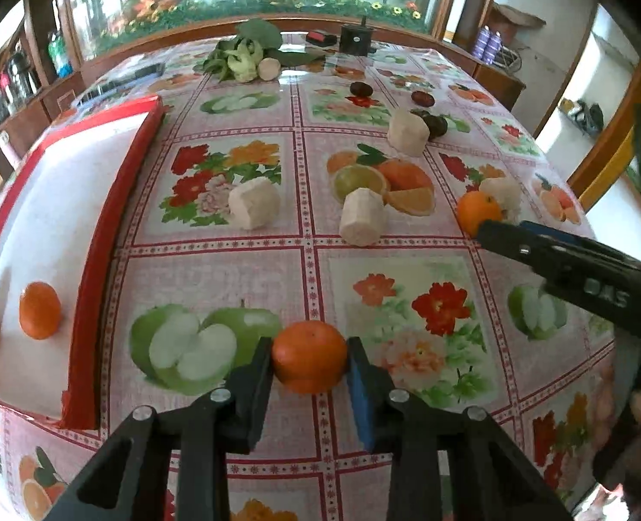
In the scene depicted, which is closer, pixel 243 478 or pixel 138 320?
pixel 243 478

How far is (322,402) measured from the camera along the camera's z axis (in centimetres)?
11.4

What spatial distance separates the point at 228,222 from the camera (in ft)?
0.52

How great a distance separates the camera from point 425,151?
22.9 cm

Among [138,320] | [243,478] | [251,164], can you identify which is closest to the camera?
[243,478]

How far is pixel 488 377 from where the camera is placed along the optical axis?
126 mm

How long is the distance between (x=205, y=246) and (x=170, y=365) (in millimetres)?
73

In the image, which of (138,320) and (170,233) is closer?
(138,320)

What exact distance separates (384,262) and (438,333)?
0.05 metres

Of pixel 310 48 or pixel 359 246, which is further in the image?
pixel 310 48

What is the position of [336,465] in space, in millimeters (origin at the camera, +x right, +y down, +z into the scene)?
(9, 95, 97)

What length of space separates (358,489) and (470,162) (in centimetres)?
29.3

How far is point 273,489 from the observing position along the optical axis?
0.285ft

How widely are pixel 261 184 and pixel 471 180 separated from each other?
0.20m

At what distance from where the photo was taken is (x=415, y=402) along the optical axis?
0.07m

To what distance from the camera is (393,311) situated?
0.14 meters

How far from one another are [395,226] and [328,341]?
0.330 feet

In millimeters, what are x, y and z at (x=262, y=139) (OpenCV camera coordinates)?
(-49, -104, 207)

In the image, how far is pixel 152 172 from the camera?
0.587ft

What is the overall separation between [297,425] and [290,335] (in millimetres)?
46

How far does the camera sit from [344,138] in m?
0.22

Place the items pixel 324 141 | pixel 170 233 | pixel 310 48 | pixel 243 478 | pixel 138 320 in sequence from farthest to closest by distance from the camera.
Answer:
pixel 310 48
pixel 324 141
pixel 170 233
pixel 138 320
pixel 243 478

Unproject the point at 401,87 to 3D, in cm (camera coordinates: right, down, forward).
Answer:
(12.0, -25.3, 31.5)
